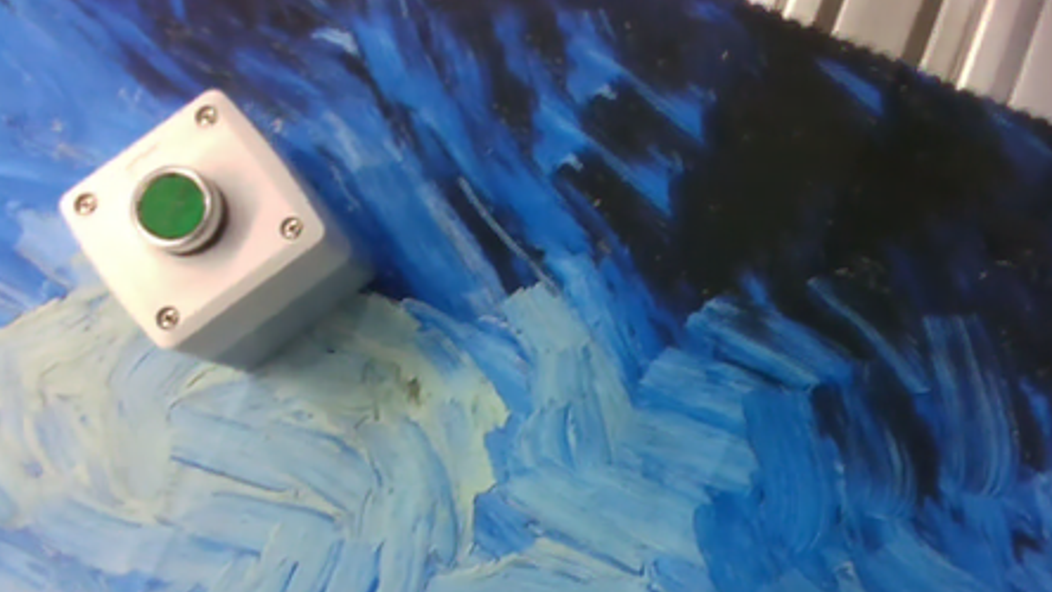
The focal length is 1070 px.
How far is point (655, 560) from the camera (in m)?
0.425
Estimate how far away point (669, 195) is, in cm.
42.1
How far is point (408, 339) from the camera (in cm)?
42.7
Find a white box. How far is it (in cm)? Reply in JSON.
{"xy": [221, 301], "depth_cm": 36.3}
